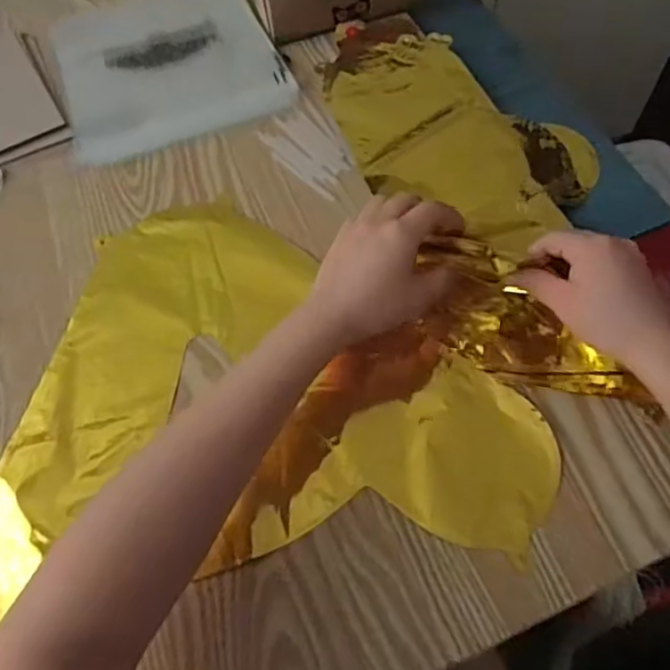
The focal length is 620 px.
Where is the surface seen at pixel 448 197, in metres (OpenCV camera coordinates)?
(0.099, -0.120, 0.519)

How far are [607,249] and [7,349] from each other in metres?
0.426

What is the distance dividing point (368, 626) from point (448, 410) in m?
0.137

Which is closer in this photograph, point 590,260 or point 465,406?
point 590,260

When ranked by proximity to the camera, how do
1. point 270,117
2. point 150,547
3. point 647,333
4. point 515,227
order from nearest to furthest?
point 150,547
point 647,333
point 515,227
point 270,117

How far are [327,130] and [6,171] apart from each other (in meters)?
0.290

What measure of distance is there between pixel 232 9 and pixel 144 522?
20.71 inches

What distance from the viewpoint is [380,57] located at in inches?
23.34

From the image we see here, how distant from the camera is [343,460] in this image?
0.427 metres

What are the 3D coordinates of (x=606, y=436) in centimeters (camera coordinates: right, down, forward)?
(18.3, 6.5, 42.2)

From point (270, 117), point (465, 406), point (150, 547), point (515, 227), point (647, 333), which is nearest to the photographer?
point (150, 547)

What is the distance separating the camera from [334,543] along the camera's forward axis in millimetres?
403

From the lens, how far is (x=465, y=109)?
1.841ft

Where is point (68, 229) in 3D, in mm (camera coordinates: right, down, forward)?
(-220, -91, 517)

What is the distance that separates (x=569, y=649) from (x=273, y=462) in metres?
0.478

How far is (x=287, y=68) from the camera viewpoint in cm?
58.8

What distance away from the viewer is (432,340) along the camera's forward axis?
1.578 ft

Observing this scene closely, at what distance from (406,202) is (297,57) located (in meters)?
0.291

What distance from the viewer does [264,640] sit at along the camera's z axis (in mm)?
386

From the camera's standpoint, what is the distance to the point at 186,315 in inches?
18.82

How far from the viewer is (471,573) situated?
389 millimetres

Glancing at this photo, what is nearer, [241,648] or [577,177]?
[241,648]

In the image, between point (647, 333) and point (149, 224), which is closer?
point (647, 333)
